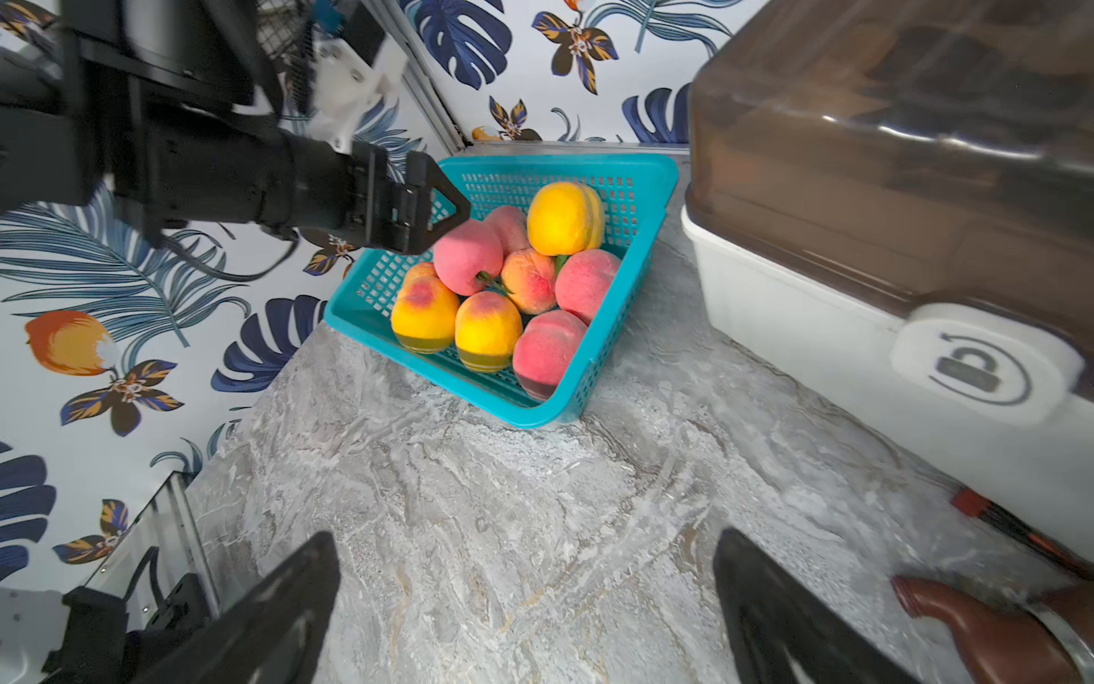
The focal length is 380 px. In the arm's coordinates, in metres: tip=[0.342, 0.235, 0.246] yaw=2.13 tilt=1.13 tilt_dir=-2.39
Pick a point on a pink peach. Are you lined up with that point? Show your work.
Pink peach: pixel (548, 343)
Spot straight below the gripper: (657, 608)
Gap right in the image ≈ -0.049 m
Gap up in the image ≈ 0.176 m
Image right, in the arm's axes = (cos(yaw), sin(yaw)) = (cos(2.13), sin(2.13)) = (-0.531, 0.848)
Image up, in the arm's axes = (-sin(yaw), cos(yaw)) = (-0.848, -0.531)
Move = gap right × image right + gap up × image up = -0.049 × (-0.531, 0.848) + 0.176 × (-0.848, -0.531) = (-0.123, -0.135) m
Target = tip + move = (0.342, 0.235) + (-0.123, -0.135) = (0.219, 0.100) m
Length of the move = √((-0.123)² + (-0.135)²) = 0.183 m
Lined up (within 0.02 m)? 0.183 ≥ 0.02, so no
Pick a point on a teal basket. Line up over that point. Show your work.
Teal basket: pixel (632, 181)
Spot straight below the gripper: (657, 608)
Gap right in the image ≈ 0.048 m (measured in the arm's xy plane; from this camera angle, the point appears left of the landing spot)
Gap up in the image ≈ 0.318 m
Image right, in the arm's axes = (cos(yaw), sin(yaw)) = (cos(2.13), sin(2.13)) = (-0.531, 0.848)
Image up, in the arm's axes = (-sin(yaw), cos(yaw)) = (-0.848, -0.531)
Move = gap right × image right + gap up × image up = 0.048 × (-0.531, 0.848) + 0.318 × (-0.848, -0.531) = (-0.295, -0.128) m
Target = tip + move = (0.342, 0.235) + (-0.295, -0.128) = (0.047, 0.107) m
Length of the move = √((-0.295)² + (-0.128)²) = 0.322 m
Lined up already (within 0.02 m)? 0.322 ≥ 0.02, so no
